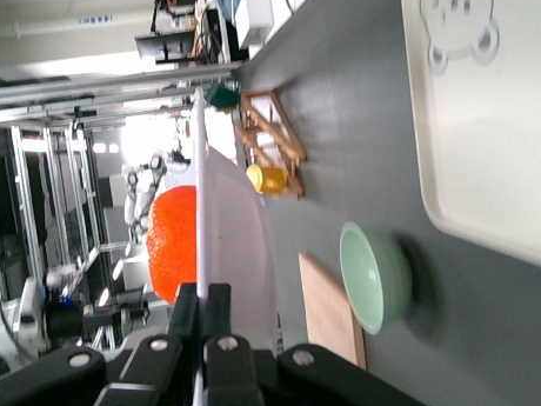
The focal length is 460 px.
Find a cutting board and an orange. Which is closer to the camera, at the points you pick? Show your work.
Cutting board: pixel (333, 325), depth ≈ 86.6 cm
Orange: pixel (171, 235), depth ≈ 22.3 cm
Depths: 22.3 < 86.6
Closer: orange
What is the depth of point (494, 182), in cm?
38.1
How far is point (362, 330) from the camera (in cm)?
75.1
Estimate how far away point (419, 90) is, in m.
0.47
